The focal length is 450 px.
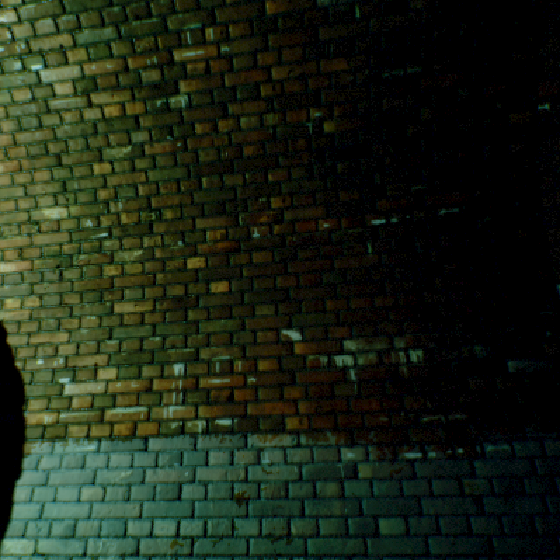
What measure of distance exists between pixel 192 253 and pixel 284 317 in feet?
2.61

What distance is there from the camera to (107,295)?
314cm

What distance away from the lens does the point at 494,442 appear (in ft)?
8.61

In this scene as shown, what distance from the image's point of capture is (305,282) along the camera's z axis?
3.08 meters

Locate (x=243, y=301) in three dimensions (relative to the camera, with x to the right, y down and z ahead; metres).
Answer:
(-0.27, 0.15, 3.07)

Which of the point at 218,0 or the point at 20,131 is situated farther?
the point at 20,131

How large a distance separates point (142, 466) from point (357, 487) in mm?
1272

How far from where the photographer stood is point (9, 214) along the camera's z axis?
3208 mm

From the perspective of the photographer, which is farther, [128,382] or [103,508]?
[128,382]

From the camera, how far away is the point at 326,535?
8.03 feet

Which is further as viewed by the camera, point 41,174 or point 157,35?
point 41,174

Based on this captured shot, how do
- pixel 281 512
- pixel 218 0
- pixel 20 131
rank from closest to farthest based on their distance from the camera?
pixel 281 512
pixel 218 0
pixel 20 131

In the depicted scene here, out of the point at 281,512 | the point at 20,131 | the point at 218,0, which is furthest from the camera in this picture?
the point at 20,131

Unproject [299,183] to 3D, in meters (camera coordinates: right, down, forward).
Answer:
(0.12, -0.67, 3.13)

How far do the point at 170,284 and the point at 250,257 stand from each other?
0.60m

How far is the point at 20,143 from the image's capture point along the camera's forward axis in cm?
311

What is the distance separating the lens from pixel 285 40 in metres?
2.88

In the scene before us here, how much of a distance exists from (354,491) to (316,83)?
251 centimetres

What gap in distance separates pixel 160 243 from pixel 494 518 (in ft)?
8.49

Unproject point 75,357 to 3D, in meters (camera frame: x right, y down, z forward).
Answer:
(-1.44, 0.54, 3.00)

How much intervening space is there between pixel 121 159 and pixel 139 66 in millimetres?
626

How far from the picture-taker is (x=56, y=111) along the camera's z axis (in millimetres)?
3036

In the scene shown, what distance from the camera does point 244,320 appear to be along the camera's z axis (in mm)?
3025
